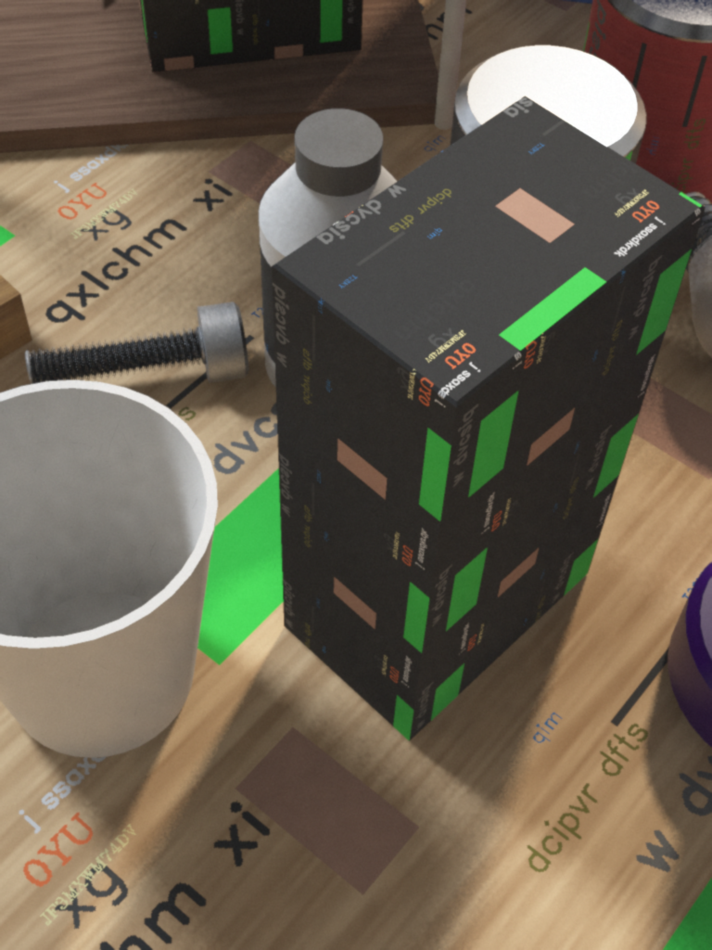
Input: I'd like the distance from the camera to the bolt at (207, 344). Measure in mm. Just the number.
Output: 513
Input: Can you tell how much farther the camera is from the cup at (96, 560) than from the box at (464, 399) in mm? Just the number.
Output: 158
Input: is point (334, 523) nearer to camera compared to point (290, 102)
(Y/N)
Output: Y
